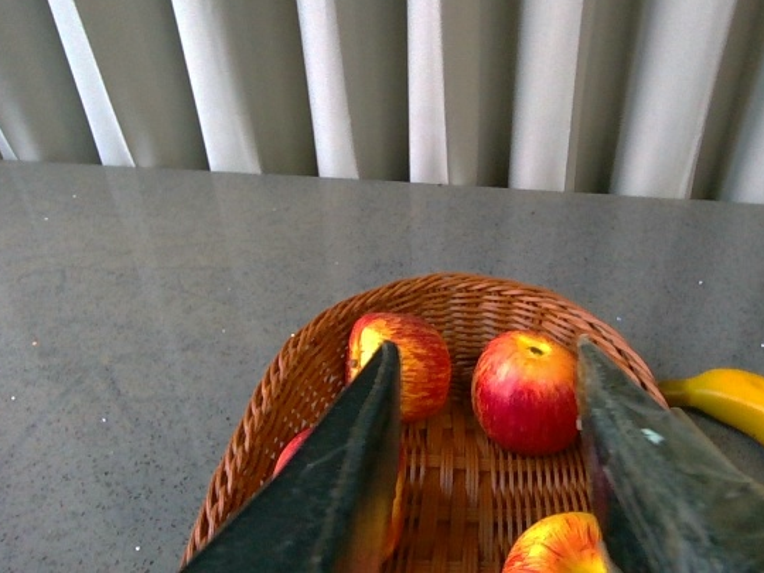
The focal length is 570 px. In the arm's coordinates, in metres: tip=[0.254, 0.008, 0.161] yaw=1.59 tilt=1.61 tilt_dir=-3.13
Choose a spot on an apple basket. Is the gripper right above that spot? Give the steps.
Apple basket: at (476, 494)
Where the gripper would land: below the picture
Error right in the picture ≈ 0.022 m
Error up in the picture ≈ 0.139 m
Picture right, in the arm's axes = (cos(yaw), sin(yaw)) = (cos(1.59), sin(1.59)) = (-0.019, 1.000)
Picture up, in the arm's axes = (-sin(yaw), cos(yaw)) = (-1.000, -0.019)
Move = error right · picture right + error up · picture up = 0.022 · (-0.019, 1.000) + 0.139 · (-1.000, -0.019) = (-0.139, 0.019) m
Goal = tip + move = (0.254, 0.008) + (-0.139, 0.019) = (0.115, 0.027) m
Length of the move = √((-0.139)² + 0.019²) = 0.140 m
Lined up (within 0.02 m)? 0.140 ≥ 0.02, so no
